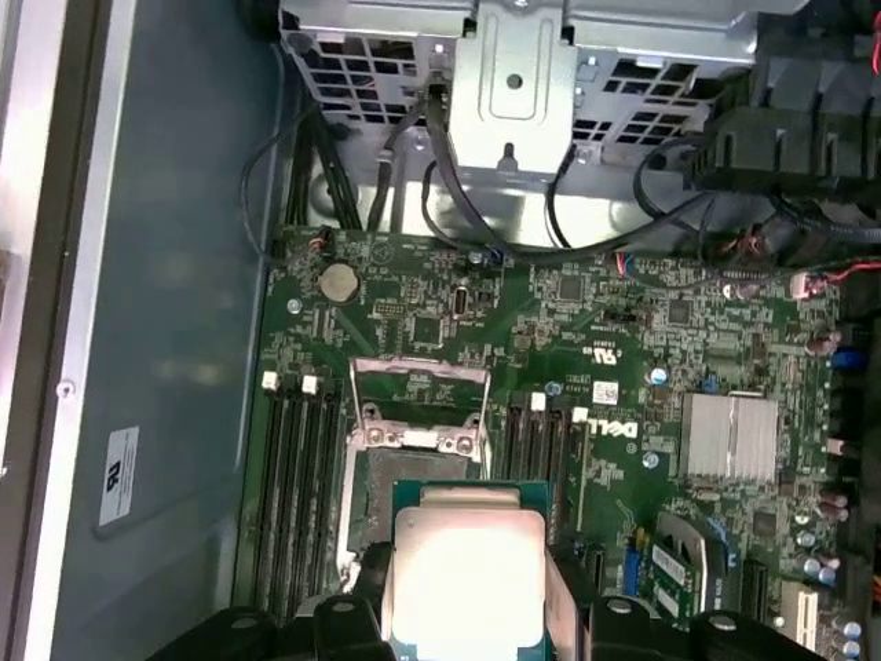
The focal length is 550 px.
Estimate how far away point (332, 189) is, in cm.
30.8
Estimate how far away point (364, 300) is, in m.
0.294
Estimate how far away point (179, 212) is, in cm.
19.8
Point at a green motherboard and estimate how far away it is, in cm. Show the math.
Position in the image: (647, 395)
Edges: (251, 420), (825, 459)
Apparent size = √((825 − 251)² + (459 − 420)²) = 575 px
True size ≈ 30.2 cm
Distance = focal length × true size / apparent size = 550 × 30.2 / 575 = 28.9 cm
